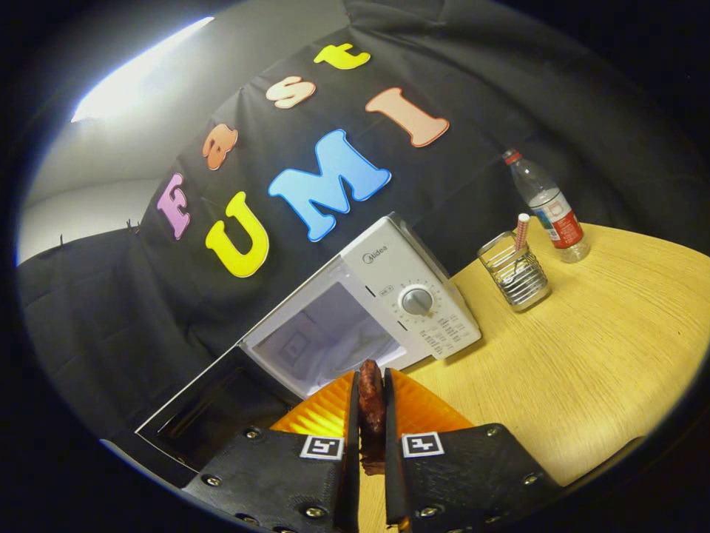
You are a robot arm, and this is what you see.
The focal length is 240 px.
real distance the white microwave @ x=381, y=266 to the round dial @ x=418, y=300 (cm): 6.7
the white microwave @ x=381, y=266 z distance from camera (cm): 29.3
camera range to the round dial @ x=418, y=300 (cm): 29.2
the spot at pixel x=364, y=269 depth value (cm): 30.0
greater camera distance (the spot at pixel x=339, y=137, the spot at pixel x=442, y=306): spot at pixel x=339, y=137
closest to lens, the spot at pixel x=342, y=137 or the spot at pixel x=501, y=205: spot at pixel x=501, y=205
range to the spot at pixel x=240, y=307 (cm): 90.7
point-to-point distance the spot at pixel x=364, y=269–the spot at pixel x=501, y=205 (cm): 55.3
